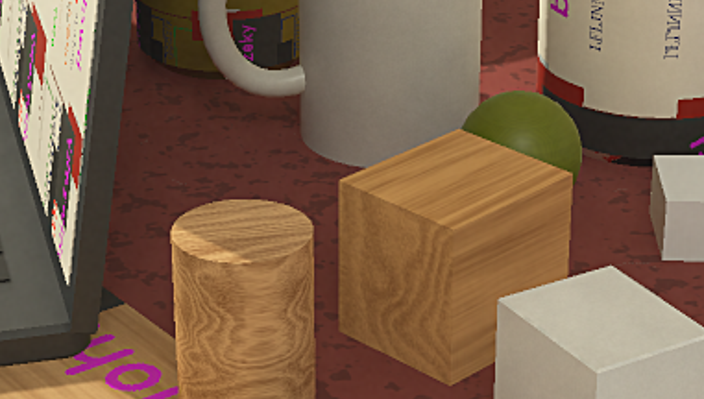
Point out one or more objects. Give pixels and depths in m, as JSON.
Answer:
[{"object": "mug", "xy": [370, 0], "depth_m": 0.723}, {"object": "cylinder", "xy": [244, 320], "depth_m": 0.567}]

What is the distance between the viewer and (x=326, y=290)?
0.668m

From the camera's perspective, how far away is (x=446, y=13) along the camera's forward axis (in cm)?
73.0

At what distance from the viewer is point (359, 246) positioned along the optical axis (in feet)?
2.050

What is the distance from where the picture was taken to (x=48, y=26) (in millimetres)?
672
